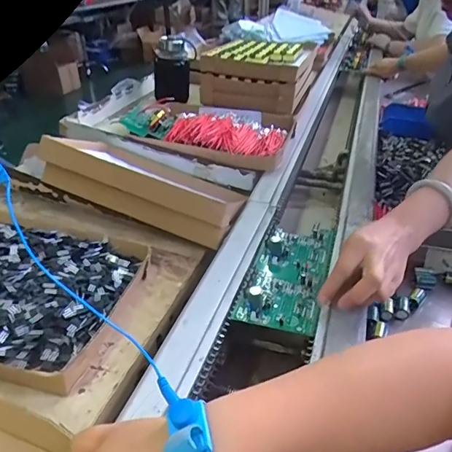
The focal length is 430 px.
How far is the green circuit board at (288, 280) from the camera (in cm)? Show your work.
Endpoints: (318, 224), (294, 333)
Real size ≈ 14.5 cm
Size in pixels = √((318 - 294)² + (333 - 224)²) = 112 px
Depth = focal length × real size / size in pixels = 430 × 14.5 / 112 = 55.7 cm
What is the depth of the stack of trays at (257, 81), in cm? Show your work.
Endpoints: (200, 74), (310, 83)
Real size ≈ 27.4 cm
Size in pixels = √((310 - 200)² + (83 - 74)²) = 110 px
Depth = focal length × real size / size in pixels = 430 × 27.4 / 110 = 107.1 cm
